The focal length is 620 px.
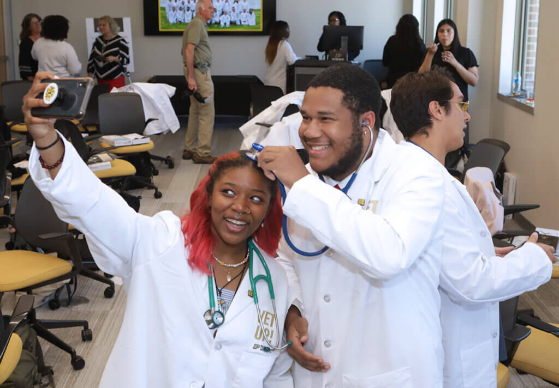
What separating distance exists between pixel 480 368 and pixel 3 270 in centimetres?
258

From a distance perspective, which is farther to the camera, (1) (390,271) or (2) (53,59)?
(2) (53,59)

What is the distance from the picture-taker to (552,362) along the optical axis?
2.46m

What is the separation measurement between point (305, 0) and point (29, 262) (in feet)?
28.6

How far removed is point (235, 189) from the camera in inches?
62.8

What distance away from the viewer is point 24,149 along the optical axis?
7797 mm

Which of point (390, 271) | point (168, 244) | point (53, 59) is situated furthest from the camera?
point (53, 59)

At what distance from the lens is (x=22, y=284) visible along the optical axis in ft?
10.4

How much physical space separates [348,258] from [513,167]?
5119 millimetres

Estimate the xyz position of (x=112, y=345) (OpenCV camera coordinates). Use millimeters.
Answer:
(-922, 840, 3426)

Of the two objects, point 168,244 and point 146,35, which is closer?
point 168,244

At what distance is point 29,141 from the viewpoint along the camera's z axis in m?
7.05

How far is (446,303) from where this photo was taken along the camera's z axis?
167cm

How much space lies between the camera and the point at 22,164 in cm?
537

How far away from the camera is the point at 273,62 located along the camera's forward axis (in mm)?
8992

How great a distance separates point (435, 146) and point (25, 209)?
2568 mm

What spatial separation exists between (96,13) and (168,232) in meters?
10.4

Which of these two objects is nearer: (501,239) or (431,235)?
(431,235)

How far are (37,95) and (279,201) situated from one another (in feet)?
2.40

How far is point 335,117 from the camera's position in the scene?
57.4 inches

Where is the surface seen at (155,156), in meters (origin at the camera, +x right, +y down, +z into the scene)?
(-1.54, -0.47, 7.68)

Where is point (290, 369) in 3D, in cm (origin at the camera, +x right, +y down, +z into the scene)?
(3, 49, 174)

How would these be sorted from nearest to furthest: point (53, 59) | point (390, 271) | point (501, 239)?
1. point (390, 271)
2. point (501, 239)
3. point (53, 59)
